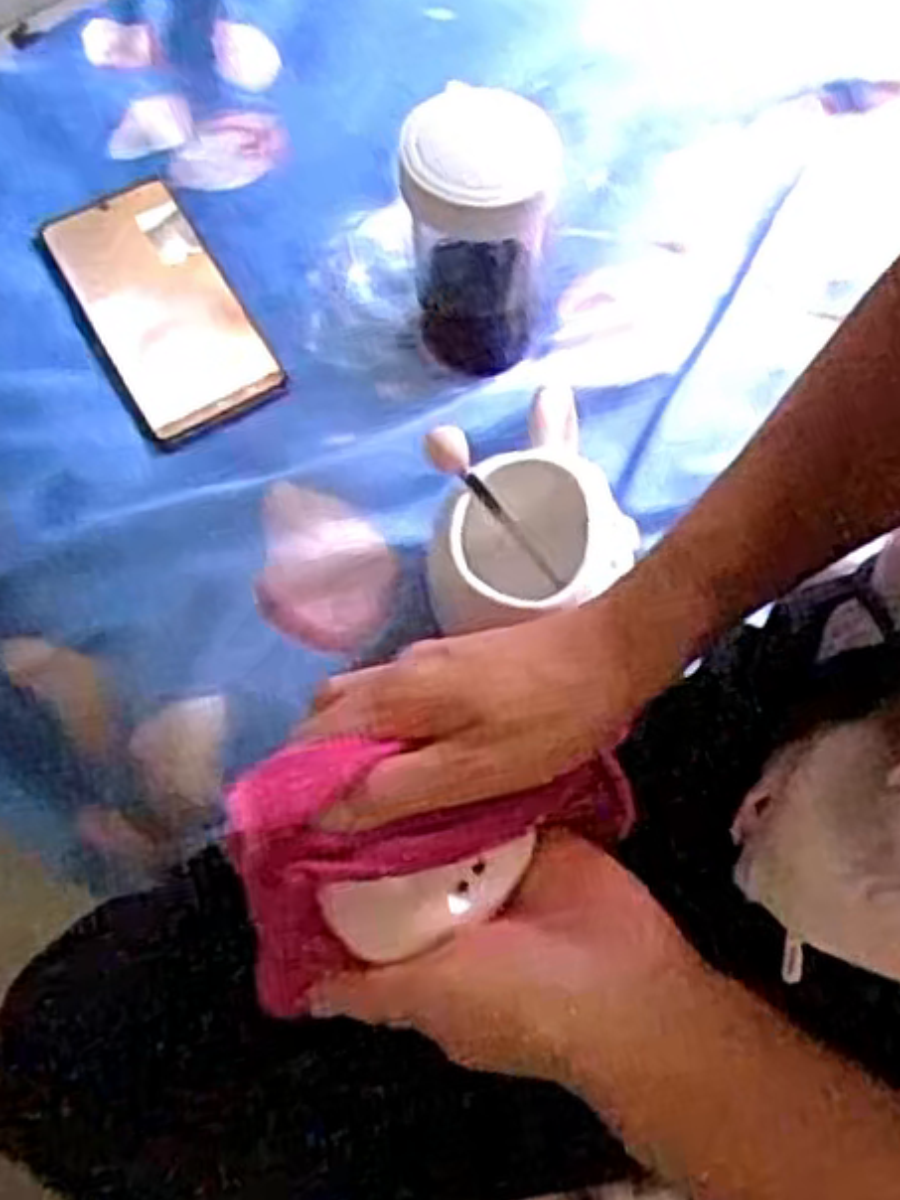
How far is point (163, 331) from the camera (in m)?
0.686
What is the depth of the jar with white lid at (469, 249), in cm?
64.5
